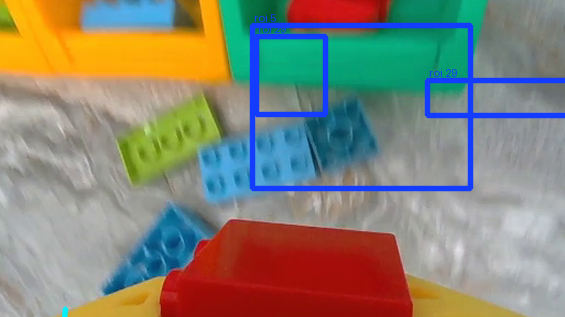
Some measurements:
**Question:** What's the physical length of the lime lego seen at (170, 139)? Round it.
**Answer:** It comes to about 7cm.

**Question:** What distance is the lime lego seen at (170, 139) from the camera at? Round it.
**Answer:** I'd say 26cm.

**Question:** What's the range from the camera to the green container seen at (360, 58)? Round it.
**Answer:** Close to 21cm.

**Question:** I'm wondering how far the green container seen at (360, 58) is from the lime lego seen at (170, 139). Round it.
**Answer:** Looks like 13cm.

